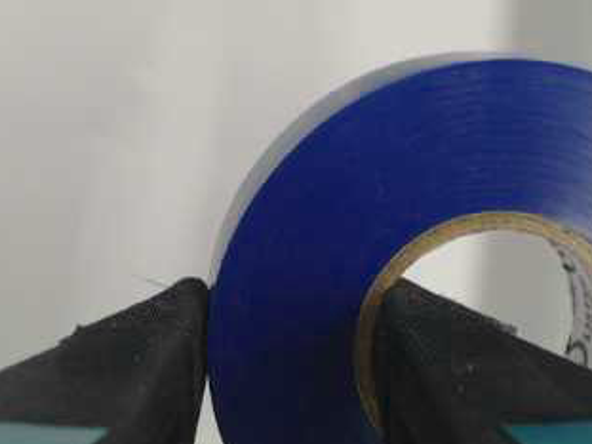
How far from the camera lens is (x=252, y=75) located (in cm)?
24.8

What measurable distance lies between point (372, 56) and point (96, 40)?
57mm

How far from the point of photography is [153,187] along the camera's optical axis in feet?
0.81

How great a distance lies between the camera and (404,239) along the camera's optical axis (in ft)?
0.46

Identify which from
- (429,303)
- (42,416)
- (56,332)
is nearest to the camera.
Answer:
(42,416)

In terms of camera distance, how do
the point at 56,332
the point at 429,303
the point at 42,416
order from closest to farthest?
1. the point at 42,416
2. the point at 429,303
3. the point at 56,332

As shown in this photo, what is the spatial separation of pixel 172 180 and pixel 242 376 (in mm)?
111

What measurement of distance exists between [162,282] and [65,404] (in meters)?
0.14

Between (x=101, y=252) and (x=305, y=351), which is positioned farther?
(x=101, y=252)

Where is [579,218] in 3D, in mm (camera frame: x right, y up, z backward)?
(32, 0, -139)

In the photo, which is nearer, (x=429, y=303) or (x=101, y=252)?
(x=429, y=303)

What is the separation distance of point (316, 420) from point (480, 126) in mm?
39

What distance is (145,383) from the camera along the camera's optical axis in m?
0.11

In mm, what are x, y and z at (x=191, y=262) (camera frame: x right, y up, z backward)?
(-21, -8, -243)

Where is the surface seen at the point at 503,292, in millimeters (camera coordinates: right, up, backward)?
(41, -14, -242)

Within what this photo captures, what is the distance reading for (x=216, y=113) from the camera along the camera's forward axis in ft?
0.81

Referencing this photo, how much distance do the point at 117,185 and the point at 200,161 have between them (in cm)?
1.8

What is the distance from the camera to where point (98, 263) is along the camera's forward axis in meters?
0.24

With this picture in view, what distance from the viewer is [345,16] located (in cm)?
25.1

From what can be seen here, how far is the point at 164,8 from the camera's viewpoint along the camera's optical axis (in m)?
0.25

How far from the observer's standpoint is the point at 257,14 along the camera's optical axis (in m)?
0.25

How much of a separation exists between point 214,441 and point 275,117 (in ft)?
0.22

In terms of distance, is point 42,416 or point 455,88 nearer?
point 42,416
